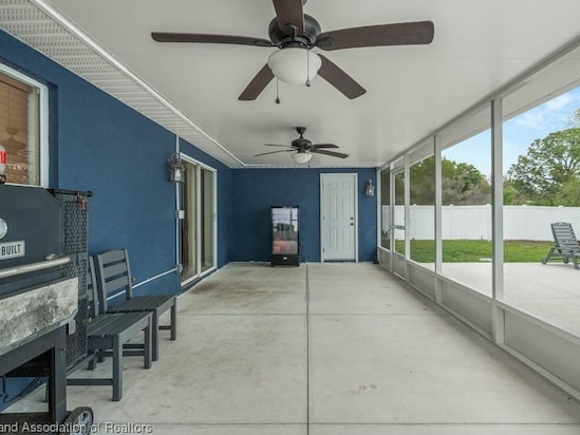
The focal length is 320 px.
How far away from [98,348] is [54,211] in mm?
1042

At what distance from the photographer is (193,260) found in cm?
584

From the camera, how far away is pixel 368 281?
573 centimetres

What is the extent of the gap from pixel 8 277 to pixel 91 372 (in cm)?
157

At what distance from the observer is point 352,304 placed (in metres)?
4.26

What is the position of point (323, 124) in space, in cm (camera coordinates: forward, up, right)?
(422, 126, 46)

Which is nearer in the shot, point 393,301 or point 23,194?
point 23,194

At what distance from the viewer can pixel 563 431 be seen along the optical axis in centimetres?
174

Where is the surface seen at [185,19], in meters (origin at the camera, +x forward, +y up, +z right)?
(1.94, 1.21, -0.64)

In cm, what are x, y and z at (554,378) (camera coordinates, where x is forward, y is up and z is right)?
(224, -116, 191)

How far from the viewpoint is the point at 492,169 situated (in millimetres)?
3018

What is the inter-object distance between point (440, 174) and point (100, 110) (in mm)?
4194

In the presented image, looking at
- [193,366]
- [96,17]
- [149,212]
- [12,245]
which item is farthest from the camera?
[149,212]

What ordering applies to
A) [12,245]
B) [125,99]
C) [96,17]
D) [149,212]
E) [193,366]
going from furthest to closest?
1. [149,212]
2. [125,99]
3. [193,366]
4. [96,17]
5. [12,245]

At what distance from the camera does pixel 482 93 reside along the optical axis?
3.05 meters

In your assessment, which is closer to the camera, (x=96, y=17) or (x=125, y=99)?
(x=96, y=17)

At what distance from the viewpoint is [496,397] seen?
2.06m

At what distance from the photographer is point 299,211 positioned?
25.1ft

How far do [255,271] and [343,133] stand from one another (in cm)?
359

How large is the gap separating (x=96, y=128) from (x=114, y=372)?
2.08m

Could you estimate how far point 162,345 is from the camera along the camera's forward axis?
3.00 meters

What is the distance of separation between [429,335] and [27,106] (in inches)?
155

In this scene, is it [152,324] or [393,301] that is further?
[393,301]
